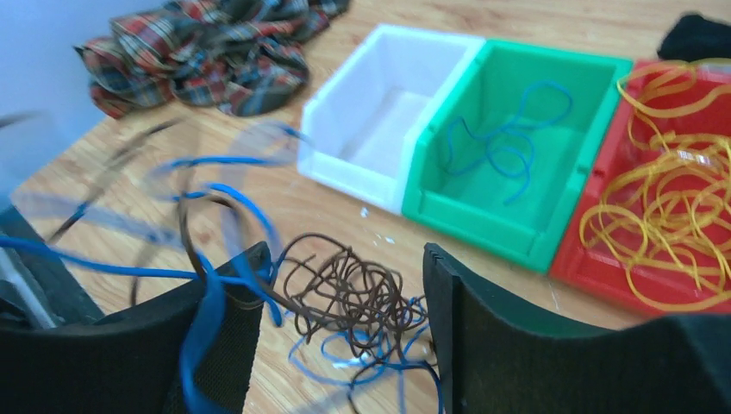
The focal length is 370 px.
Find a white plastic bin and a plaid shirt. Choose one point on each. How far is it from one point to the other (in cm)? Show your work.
White plastic bin: pixel (369, 111), depth ≈ 42.9 cm
Plaid shirt: pixel (206, 52), depth ≈ 50.0 cm
Difference across the image ≈ 24.1 cm
Depth difference = 50.0 - 42.9 = 7.1 cm
Total distance = √(difference across the image² + depth difference²) = √(24.1² + 7.1²) = 25.1 cm
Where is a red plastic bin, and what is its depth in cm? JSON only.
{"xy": [587, 267], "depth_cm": 24.6}
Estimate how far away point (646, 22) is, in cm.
42.2
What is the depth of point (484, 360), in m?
0.076
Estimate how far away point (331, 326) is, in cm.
30.5
